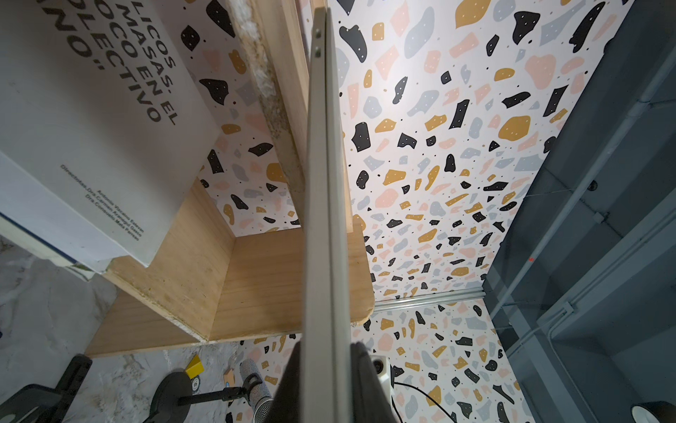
**What's the depth of point (x=503, y=380) in this frame? I need it in cm. Return JSON.**
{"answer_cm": 78.0}

**Camera distance of point (x=52, y=133)? I need it in cm. Return JSON.**
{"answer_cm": 14.2}

**How far is point (x=549, y=88) beyond point (x=153, y=180) as seen from the camera? I need it in cm. Return JSON.**
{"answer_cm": 22.5}

**If I'm looking through this camera, how far away is point (x=387, y=40)? I need it in cm. Return JSON.**
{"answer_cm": 36.7}

**Work out how far point (x=129, y=170) is from the camera's viewpoint. I need it in cm. Return JSON.**
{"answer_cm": 18.8}

**For this image, is point (x=539, y=68) less than 90 centimeters away from the camera? Return JSON.**
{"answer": true}

